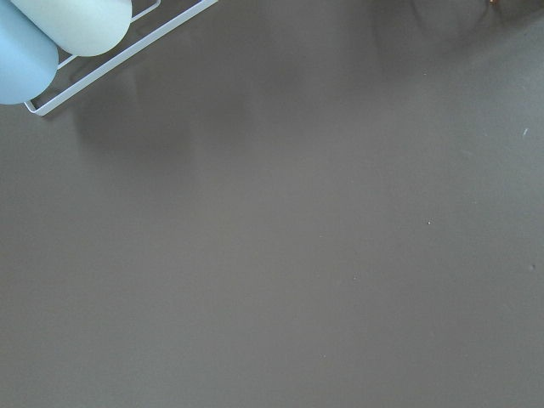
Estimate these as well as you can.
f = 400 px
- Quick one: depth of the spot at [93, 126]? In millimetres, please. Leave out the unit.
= 410
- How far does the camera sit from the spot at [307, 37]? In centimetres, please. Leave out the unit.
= 41.3
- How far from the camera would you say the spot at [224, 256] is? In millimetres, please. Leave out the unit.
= 407
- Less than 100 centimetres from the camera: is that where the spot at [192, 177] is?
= Yes
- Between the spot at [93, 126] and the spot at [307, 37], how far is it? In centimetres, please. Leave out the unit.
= 24.0
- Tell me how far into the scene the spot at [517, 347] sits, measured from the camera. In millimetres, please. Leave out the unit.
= 405
